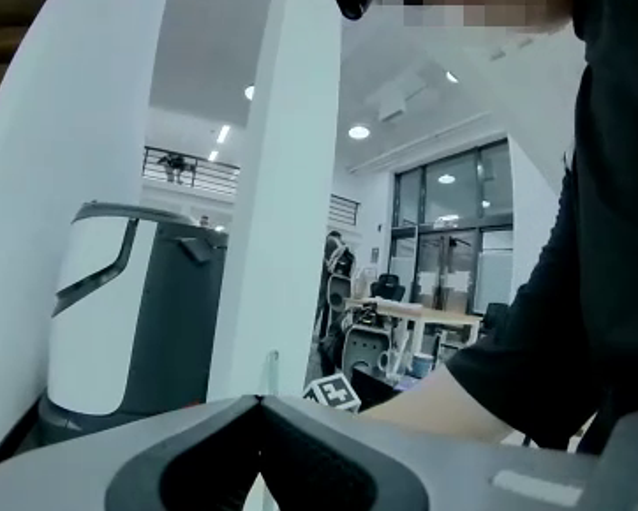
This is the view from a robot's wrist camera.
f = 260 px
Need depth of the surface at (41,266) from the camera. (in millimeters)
746 mm
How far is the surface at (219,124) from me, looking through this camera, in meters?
6.304 m
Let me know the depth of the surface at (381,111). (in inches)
227.0 in
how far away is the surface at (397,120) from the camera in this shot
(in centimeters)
630.7 cm
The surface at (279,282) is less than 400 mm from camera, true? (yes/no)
no
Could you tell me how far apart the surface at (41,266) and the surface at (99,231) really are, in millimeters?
410 mm
